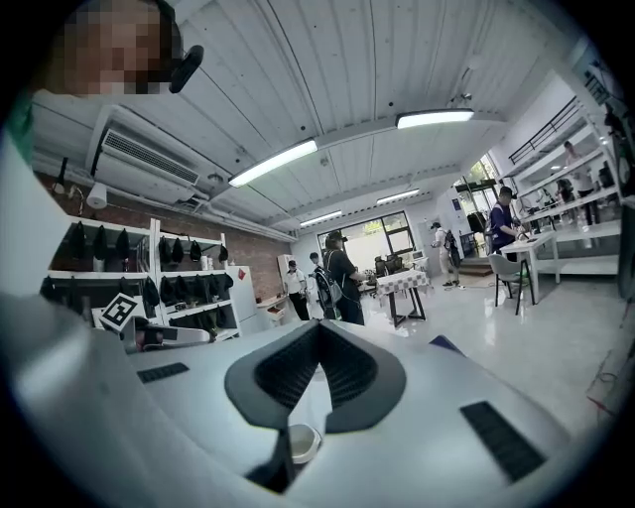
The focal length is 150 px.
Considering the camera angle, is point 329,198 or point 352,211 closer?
point 329,198

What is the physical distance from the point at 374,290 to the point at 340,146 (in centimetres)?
406.6

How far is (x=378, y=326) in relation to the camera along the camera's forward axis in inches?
92.44

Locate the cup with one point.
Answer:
(301, 443)

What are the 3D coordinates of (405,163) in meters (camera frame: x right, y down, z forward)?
(1.821, -1.858, 2.699)

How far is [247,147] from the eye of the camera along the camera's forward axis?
1.631 meters

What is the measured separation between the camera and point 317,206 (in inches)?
149.72

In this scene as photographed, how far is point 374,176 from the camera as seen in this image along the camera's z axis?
3.077 meters

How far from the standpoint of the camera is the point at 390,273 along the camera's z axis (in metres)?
3.993

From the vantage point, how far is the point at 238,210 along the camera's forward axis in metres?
3.273

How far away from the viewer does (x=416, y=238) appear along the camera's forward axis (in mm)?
4171

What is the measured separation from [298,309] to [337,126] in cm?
337.1

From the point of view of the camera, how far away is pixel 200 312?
4.504ft

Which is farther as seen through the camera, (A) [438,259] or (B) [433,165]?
(A) [438,259]

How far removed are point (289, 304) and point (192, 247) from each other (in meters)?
2.536

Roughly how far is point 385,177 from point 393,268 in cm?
240.8

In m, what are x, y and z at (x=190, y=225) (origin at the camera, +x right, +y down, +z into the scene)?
(-2.248, -0.420, 2.102)

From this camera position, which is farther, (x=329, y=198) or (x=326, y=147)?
(x=329, y=198)
